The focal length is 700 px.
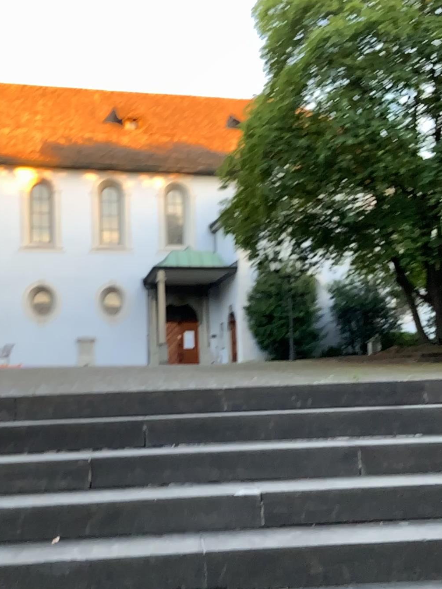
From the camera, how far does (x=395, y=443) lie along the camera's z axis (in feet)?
11.0

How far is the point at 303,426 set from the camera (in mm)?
3597

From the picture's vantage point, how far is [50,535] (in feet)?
9.00

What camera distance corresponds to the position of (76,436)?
350cm

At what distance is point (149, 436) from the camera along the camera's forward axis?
3.53 meters

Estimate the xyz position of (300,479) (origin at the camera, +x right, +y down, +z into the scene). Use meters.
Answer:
(0.36, 0.83, 3.14)

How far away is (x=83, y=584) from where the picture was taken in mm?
2472

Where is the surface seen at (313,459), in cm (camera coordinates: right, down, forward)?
(44, 78, 329)

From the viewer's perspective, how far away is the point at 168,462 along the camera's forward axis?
10.8 ft

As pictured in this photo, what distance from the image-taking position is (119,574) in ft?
8.25

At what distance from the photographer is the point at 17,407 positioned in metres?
3.79
